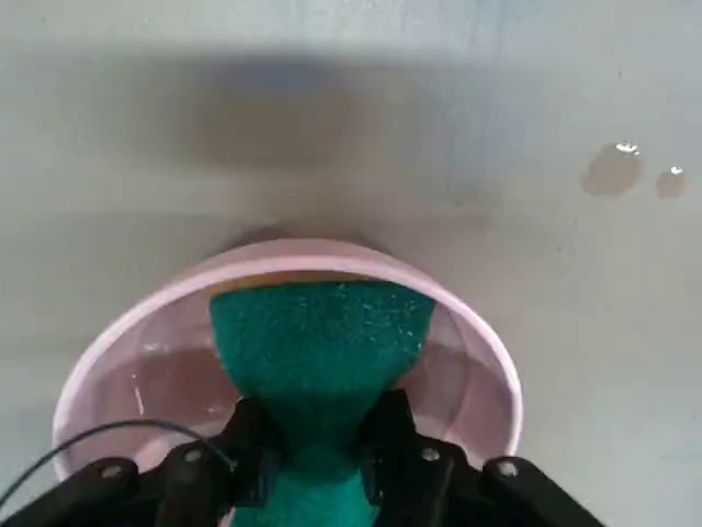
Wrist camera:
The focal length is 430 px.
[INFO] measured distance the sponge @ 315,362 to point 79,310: 3.9 inches
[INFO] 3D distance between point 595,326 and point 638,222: 1.9 inches
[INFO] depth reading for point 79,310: 6.2 inches
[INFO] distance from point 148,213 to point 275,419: 3.2 inches
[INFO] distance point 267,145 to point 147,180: 1.6 inches
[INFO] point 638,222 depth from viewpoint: 6.4 inches
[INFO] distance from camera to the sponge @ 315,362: 4.9 inches
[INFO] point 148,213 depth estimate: 5.7 inches
